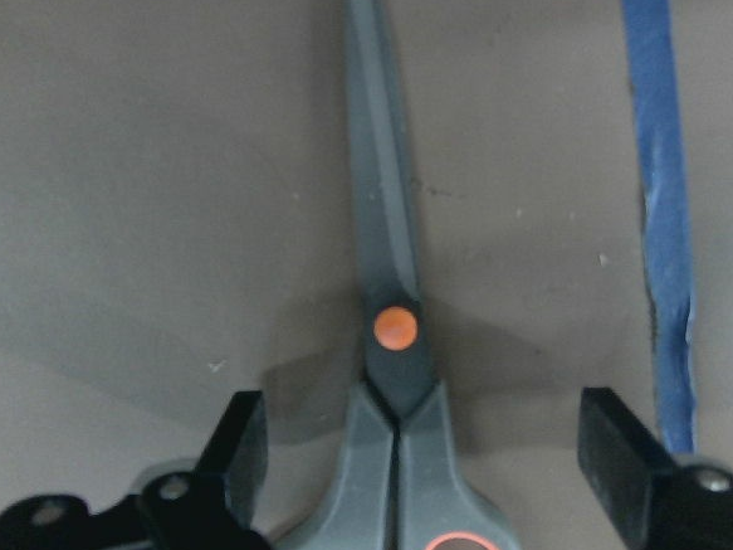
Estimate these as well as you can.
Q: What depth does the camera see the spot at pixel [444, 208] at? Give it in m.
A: 0.133
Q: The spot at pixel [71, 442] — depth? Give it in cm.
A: 15.0
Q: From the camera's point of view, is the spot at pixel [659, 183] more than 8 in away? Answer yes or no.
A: no
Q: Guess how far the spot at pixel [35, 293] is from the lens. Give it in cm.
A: 14.0
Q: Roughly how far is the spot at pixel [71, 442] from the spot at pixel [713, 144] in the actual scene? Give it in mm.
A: 169
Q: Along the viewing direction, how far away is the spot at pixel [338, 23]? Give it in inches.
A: 4.8
